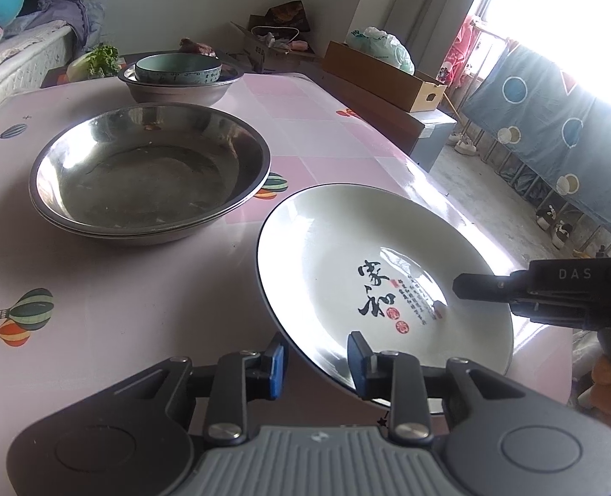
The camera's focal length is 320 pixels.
How far off is the spot at (154, 295) from whoever took this picture? Answer in millimeters. A rough figure will do. Answer: 172
I'd like the distance from the camera to the spot at (254, 54). Answer in millimeters. A rough figure will do. Answer: 1548
Tell me the distance between the camera and the cardboard box located at (384, 77). Answer in millimeters. A rough figure will do. Answer: 907
Is the steel bowl located at (180, 89) more in the foreground than the pink table located at (103, 315)? (Y/N) Answer: N
How far do you reckon the cardboard box located at (384, 77) is from the steel bowl located at (180, 89)? Answer in millimeters. A rough figure will do. Answer: 810
For the log: distance between the pink table located at (103, 315) and the spot at (227, 43)? Answer in millimeters. A rough figure will do. Answer: 1969
From where this photo was taken, how far away is the spot at (481, 112)? Answer in millimeters. A rough figure will do. Answer: 2035
For this image, determine the depth of the spot at (227, 43). Answer in millimeters. A rough figure will do. Answer: 1598
